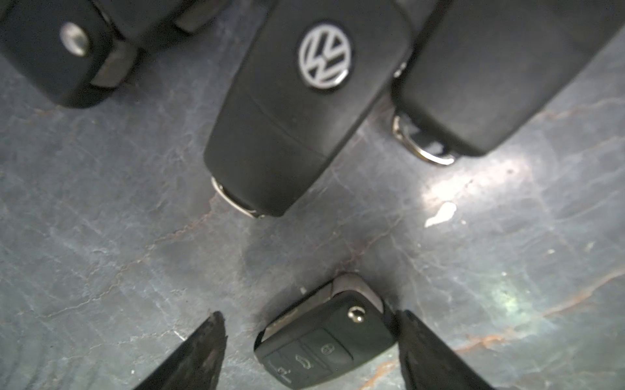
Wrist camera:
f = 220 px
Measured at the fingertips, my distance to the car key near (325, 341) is 1.1 cm.
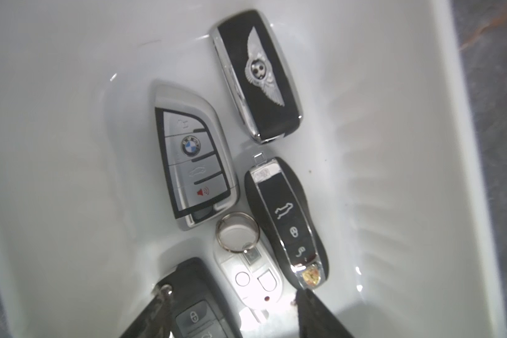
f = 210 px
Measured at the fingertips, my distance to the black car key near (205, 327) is 4.2 cm.
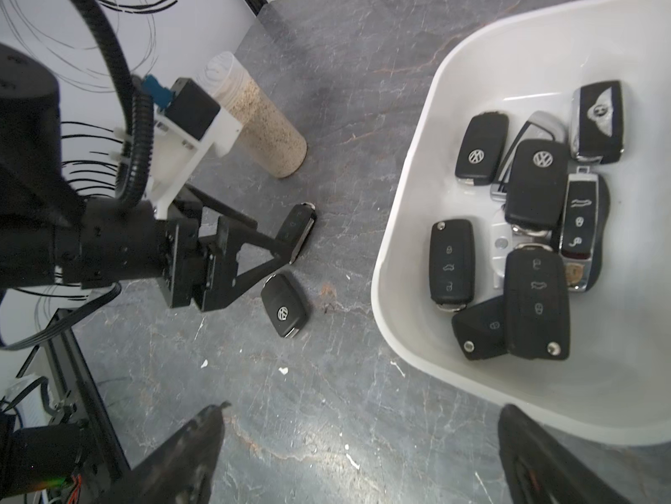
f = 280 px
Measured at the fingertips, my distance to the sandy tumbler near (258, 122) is 29.6 cm.
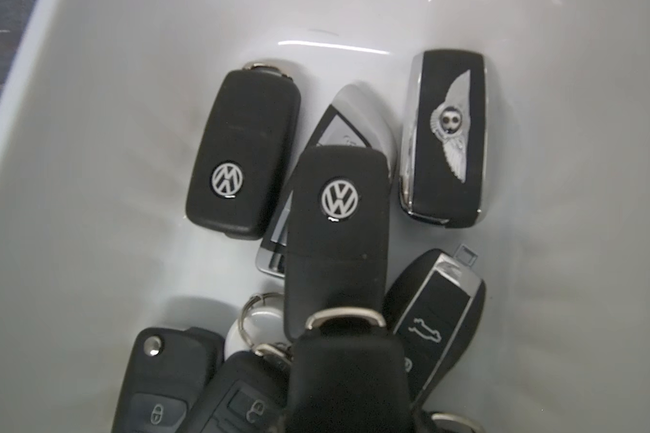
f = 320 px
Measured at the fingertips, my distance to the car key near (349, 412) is 1.8 cm.
